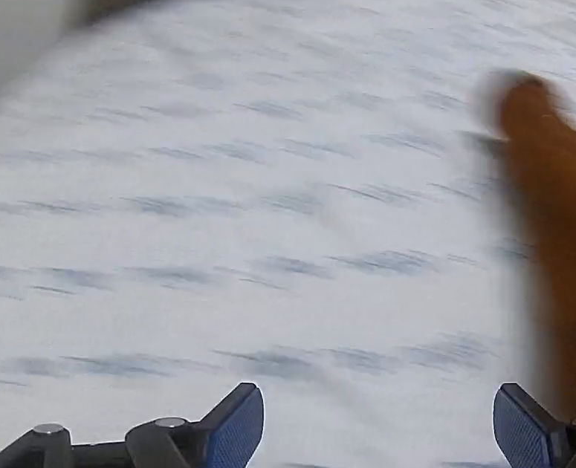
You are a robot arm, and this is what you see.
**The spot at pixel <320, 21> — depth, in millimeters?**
631 millimeters.

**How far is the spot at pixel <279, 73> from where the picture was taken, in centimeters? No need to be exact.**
52 centimeters.

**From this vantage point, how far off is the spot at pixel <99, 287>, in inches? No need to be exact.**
12 inches.

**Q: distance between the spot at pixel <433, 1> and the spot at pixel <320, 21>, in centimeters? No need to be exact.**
16 centimeters.

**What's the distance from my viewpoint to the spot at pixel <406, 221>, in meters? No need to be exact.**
0.32 meters.

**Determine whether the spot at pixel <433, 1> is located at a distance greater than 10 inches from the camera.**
Yep.

